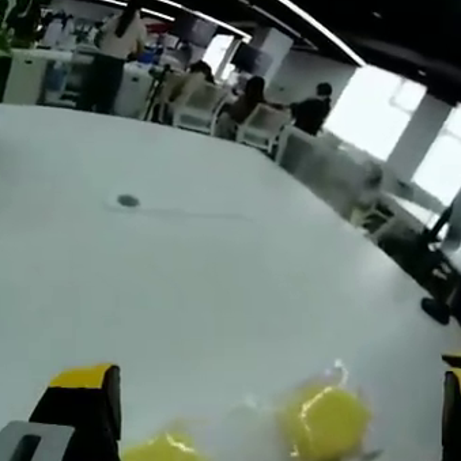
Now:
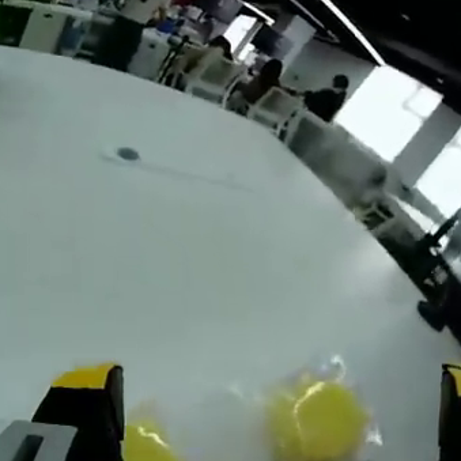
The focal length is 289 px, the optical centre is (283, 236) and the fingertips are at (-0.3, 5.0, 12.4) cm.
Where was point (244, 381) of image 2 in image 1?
[255, 392]
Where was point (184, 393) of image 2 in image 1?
[204, 409]
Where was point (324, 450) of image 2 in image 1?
[331, 448]
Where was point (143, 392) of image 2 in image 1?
[167, 412]
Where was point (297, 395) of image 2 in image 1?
[304, 400]
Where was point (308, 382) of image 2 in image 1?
[314, 388]
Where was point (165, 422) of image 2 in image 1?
[190, 434]
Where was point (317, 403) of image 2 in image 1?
[323, 406]
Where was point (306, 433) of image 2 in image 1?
[314, 434]
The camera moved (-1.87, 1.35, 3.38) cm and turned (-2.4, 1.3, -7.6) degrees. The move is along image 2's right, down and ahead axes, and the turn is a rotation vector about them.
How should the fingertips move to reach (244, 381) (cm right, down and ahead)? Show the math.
In image 1: (255, 392)
Lens distortion: too large to triangulate
Estimated depth ~ 23.0 cm
Right of the camera ~ -3.4 cm
Down from the camera ~ 12.8 cm
From the fingertips = (right, down, depth) - fingertips = (-3.4, 12.8, 23.0) - (-0.3, 5.0, 12.4) = (-3.1, 7.8, 10.6) cm
Is that point where the fingertips would close? no
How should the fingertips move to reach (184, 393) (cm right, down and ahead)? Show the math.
In image 1: (204, 409)
Lens distortion: too large to triangulate
Estimated depth ~ 18.8 cm
Right of the camera ~ -7.6 cm
Down from the camera ~ 12.0 cm
From the fingertips = (right, down, depth) - fingertips = (-7.6, 12.0, 18.8) - (-0.3, 5.0, 12.4) = (-7.3, 7.0, 6.4) cm
Is that point where the fingertips would close? no
